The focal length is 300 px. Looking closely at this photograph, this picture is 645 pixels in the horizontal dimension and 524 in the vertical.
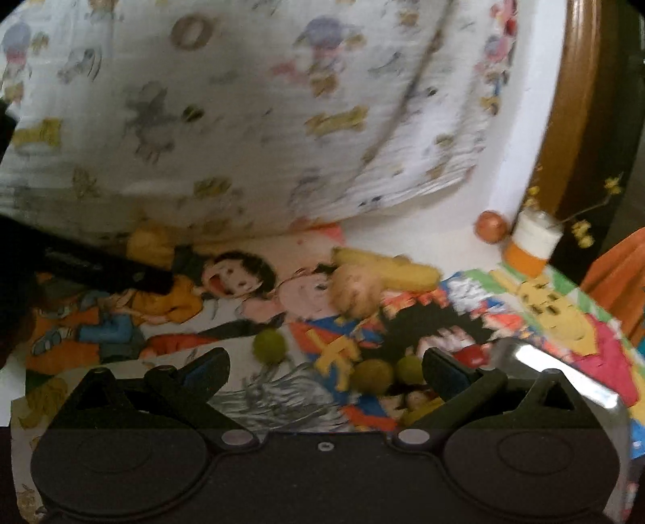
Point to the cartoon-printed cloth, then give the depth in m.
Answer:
(226, 282), 0.292 m

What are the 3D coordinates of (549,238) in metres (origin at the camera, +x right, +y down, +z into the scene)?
(0.359, -0.063, 0.384)

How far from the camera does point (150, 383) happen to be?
0.239 feet

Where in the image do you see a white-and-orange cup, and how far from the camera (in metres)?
(532, 244), 0.405 metres

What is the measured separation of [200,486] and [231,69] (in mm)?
276

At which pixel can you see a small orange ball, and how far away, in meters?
(491,226), 0.496 meters

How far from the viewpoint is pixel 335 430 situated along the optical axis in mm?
186

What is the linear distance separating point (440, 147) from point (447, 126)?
0.106 ft

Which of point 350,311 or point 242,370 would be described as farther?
point 350,311

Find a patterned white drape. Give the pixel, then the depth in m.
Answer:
(258, 121), 0.245 m

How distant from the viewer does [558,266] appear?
61.8 centimetres

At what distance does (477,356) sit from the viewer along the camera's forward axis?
0.762 feet

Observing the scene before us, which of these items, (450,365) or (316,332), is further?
(316,332)

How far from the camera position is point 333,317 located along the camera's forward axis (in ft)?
0.925

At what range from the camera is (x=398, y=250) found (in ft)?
1.374

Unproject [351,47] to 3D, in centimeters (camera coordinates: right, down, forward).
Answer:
(2.4, -22.6, 23.2)

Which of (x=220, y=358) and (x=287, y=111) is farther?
(x=287, y=111)

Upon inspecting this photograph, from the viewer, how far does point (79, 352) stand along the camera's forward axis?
0.577 feet

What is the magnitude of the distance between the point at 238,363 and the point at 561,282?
1.801 ft

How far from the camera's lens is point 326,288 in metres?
0.319

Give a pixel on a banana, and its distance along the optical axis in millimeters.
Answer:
(387,266), 323 millimeters

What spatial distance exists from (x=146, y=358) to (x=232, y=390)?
0.246 feet

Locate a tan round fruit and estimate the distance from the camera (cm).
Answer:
(357, 292), 26.2 cm
